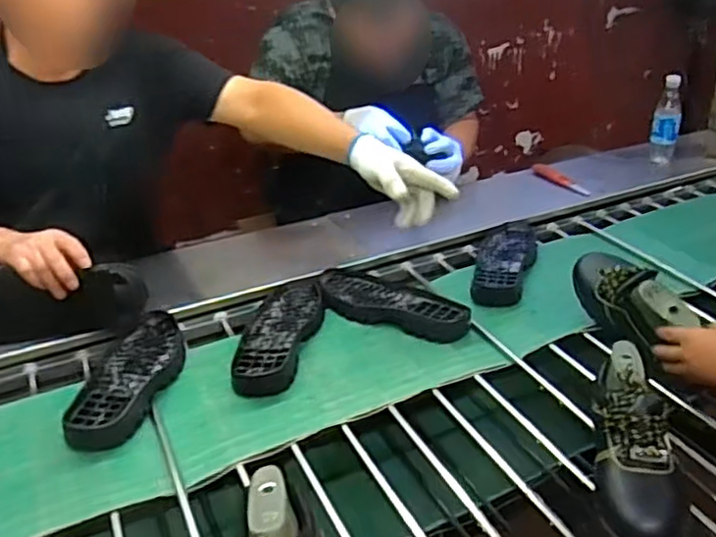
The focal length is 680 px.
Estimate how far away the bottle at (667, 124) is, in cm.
166.6
